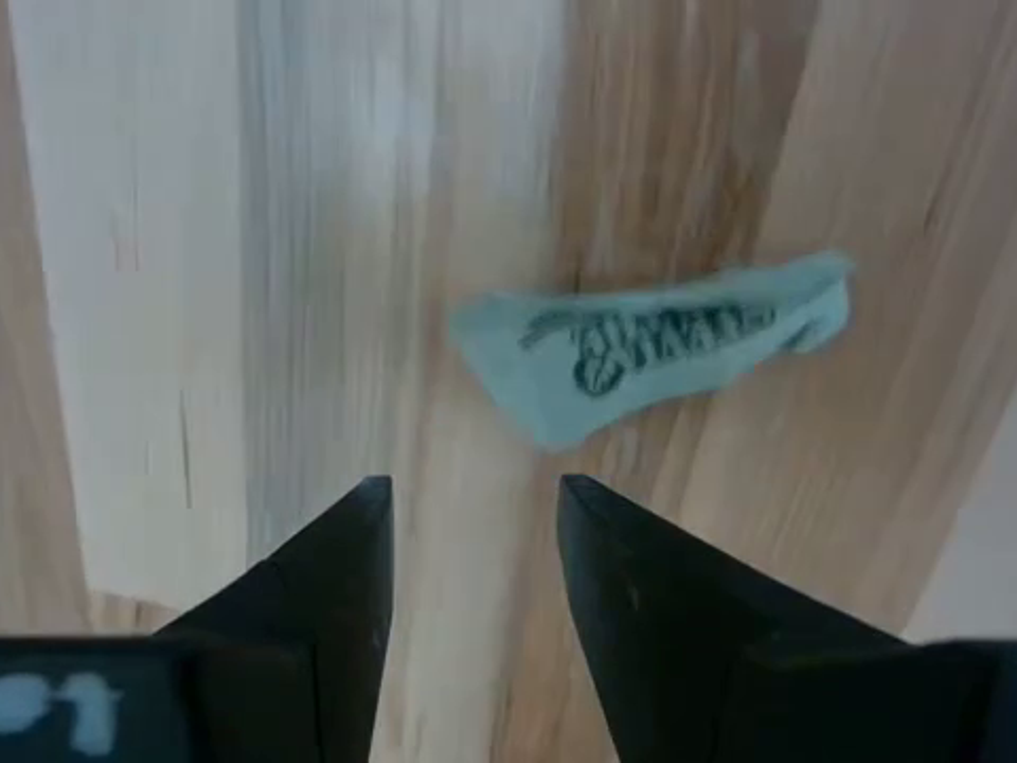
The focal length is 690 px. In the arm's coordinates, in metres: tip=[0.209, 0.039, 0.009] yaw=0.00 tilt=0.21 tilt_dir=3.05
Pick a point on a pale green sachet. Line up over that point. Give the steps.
Pale green sachet: pixel (577, 357)
Spot straight below the gripper: (498, 452)
Offset right in the image ≈ 0.013 m
Offset up in the image ≈ 0.021 m
Image right, in the arm's axes = (cos(yaw), sin(yaw)) = (cos(0.00), sin(0.00)) = (1.000, 0.000)
Image up, in the arm's axes = (-sin(yaw), cos(yaw)) = (0.000, 1.000)
Move = offset right * image right + offset up * image up = 0.013 * (1.000, 0.000) + 0.021 * (0.000, 1.000) = (0.013, 0.021) m
Goal = tip + move = (0.209, 0.039) + (0.013, 0.021) = (0.222, 0.060) m
Length of the move = sqrt(0.013^2 + 0.021^2) = 0.025 m
Lined up to begin with (within 0.02 m)? 0.025 >= 0.02, so no
